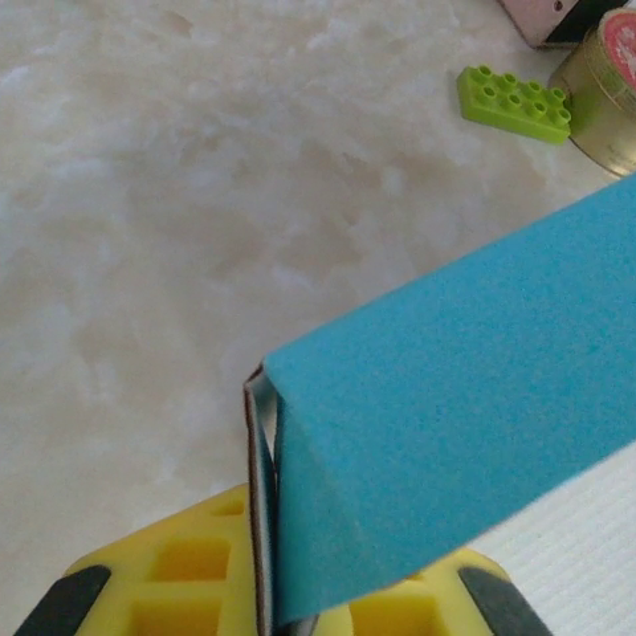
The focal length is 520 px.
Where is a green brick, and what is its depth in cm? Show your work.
Pixel: (513, 104)
Opposite edges: (457, 87), (570, 120)
Span in the image = sqrt((570 - 457)^2 + (120 - 87)^2) = 118 px
Real span: about 6.6 cm
Distance from the camera = focal length * real span / span in the image = 520 * 6.6 / 118 = 29.1 cm
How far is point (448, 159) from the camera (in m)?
0.27
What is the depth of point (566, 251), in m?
0.06
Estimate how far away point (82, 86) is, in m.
0.22
